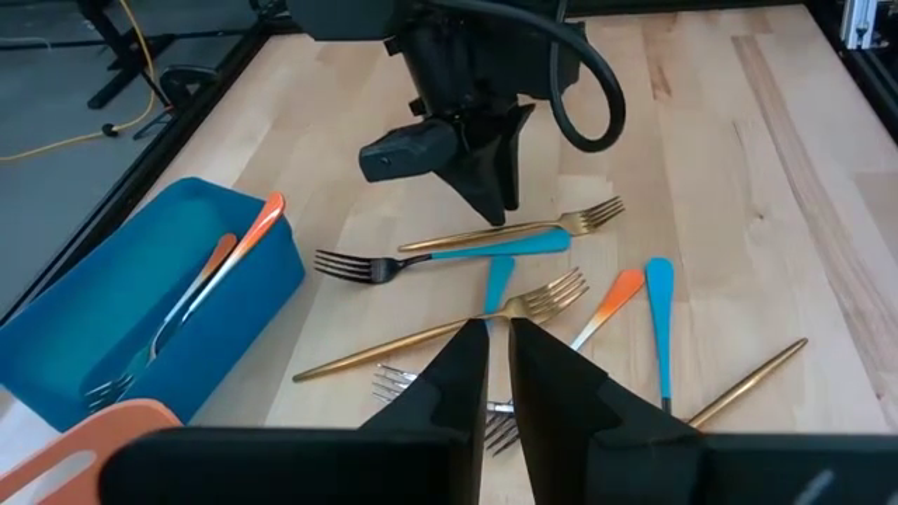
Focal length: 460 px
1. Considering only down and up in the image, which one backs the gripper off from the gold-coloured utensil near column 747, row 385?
Up.
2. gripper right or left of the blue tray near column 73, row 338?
Right.
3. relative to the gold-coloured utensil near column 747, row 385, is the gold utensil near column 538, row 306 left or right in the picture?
Left.
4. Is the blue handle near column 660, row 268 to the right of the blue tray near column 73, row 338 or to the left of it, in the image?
Right.
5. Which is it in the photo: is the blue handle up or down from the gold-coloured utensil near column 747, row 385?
Up.
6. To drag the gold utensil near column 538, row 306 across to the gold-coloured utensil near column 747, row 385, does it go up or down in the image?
Down.
